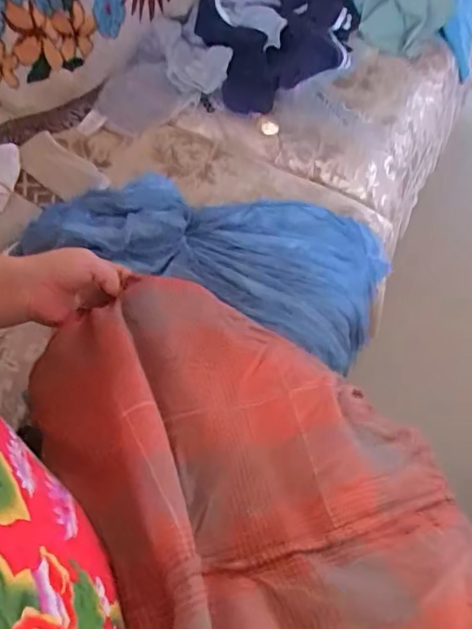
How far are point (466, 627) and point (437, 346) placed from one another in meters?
1.869

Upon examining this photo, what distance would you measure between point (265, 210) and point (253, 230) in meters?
0.052

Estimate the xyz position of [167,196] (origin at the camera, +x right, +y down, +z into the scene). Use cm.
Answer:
(-9.3, -16.4, 73.7)

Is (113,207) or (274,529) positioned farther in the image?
(113,207)

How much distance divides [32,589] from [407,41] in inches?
53.25

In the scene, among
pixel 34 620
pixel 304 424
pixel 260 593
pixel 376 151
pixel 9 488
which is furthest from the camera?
pixel 376 151

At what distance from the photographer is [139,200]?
28.62 inches

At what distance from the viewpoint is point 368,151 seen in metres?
1.000

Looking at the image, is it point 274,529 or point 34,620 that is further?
point 274,529

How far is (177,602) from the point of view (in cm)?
31.7

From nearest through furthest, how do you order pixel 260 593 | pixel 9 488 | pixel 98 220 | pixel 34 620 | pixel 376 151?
pixel 34 620 < pixel 9 488 < pixel 260 593 < pixel 98 220 < pixel 376 151

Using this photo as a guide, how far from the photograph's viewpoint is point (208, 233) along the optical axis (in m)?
0.767

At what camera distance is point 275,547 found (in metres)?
0.407

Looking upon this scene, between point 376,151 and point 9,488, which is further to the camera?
point 376,151

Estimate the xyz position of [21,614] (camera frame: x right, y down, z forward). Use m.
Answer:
(-0.099, 0.140, 0.239)

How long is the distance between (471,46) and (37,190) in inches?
41.85

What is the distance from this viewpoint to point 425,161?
3.828 feet

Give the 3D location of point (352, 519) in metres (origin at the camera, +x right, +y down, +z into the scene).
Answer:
(0.099, 0.174, 0.428)

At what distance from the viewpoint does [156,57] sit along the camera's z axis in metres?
1.042

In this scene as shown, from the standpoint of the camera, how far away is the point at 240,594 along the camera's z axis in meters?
0.379

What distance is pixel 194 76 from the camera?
1016mm

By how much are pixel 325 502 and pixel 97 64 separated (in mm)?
897

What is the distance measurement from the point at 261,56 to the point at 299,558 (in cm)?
93.7
